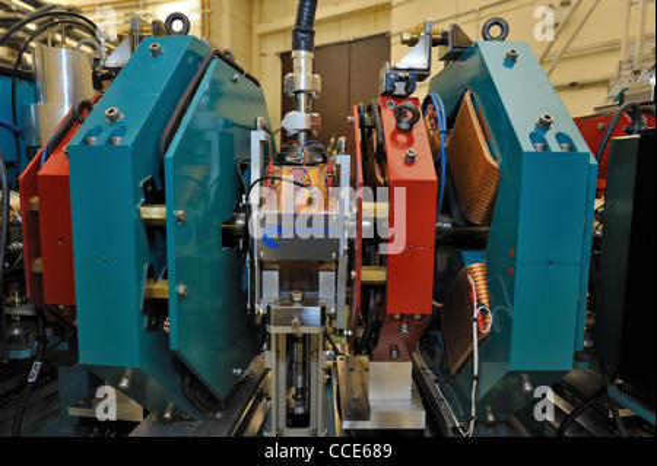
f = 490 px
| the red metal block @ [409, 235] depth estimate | 85.4 centimetres |
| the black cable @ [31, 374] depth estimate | 101.7 centimetres |
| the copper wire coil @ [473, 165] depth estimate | 92.4 centimetres |
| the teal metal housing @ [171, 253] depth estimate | 80.9 centimetres |
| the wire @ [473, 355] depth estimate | 88.3 centimetres |
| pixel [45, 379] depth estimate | 130.5 centimetres |
